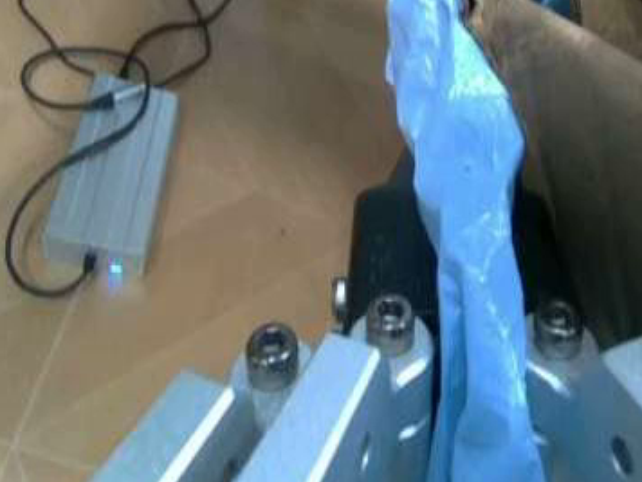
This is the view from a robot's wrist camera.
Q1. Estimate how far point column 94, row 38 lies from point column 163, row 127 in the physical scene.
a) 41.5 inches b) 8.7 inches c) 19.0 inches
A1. b)

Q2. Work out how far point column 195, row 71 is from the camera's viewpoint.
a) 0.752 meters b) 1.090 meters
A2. b)

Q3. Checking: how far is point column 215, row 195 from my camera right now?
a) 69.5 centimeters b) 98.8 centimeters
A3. b)

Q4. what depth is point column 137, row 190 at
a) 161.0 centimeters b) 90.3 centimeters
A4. b)

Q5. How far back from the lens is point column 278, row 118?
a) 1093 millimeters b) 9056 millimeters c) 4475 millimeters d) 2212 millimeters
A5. a)

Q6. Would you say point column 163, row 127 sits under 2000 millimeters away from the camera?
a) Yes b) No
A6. a)

